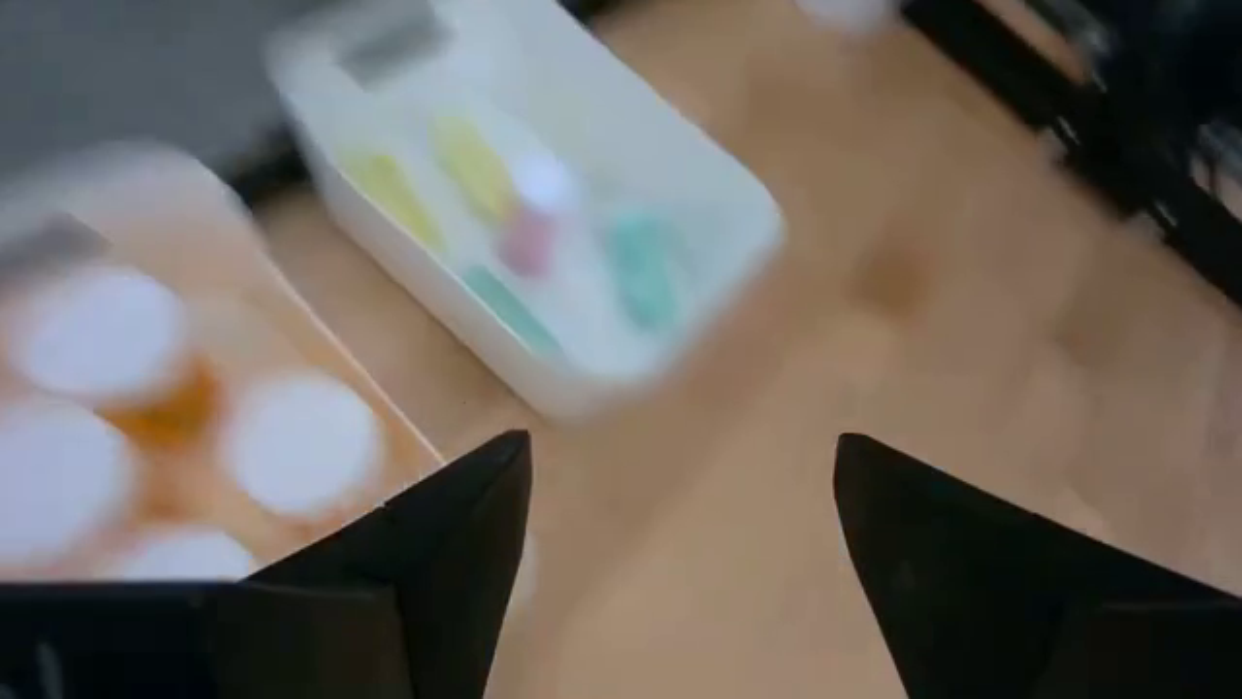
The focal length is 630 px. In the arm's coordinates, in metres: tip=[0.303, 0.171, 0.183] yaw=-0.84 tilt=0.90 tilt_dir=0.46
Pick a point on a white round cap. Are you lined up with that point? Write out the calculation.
White round cap: pixel (303, 435)
Where the gripper would land if lowered straight down: (512, 605)
Error right in the picture: about -0.080 m
Error up in the picture: about 0.032 m
Picture right, in the arm's axes = (cos(yaw), sin(yaw)) = (cos(-0.84), sin(-0.84)) = (0.667, -0.745)
Picture up, in the arm's axes = (-sin(yaw), cos(yaw)) = (0.745, 0.667)
Move = error right * picture right + error up * picture up = -0.080 * (0.667, -0.745) + 0.032 * (0.745, 0.667) = (-0.030, 0.081) m
Goal = tip + move = (0.303, 0.171) + (-0.030, 0.081) = (0.273, 0.252) m
Length of the move = sqrt((-0.030)^2 + 0.081^2) = 0.086 m
Lined up (within 0.02 m)? 0.086 >= 0.02, so no
